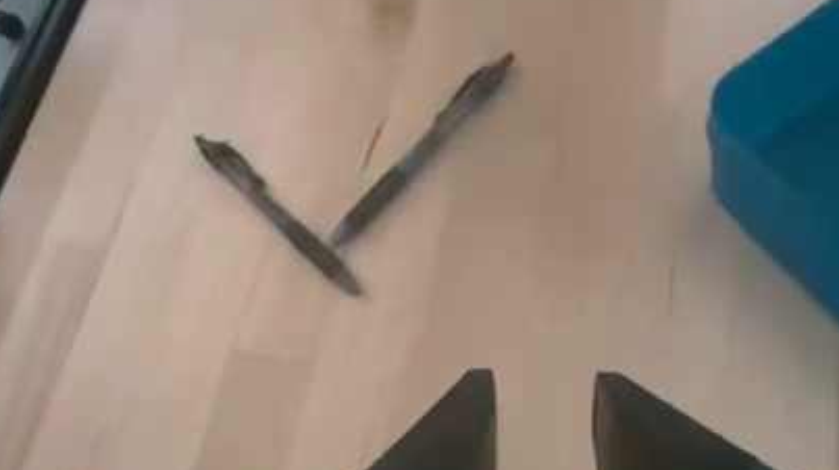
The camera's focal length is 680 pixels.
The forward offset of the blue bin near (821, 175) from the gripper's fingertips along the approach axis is 21.9 centimetres.
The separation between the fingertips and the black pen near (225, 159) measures 32.0 centimetres.
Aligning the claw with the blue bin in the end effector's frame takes 15.3 centimetres right and 0.2 centimetres up.
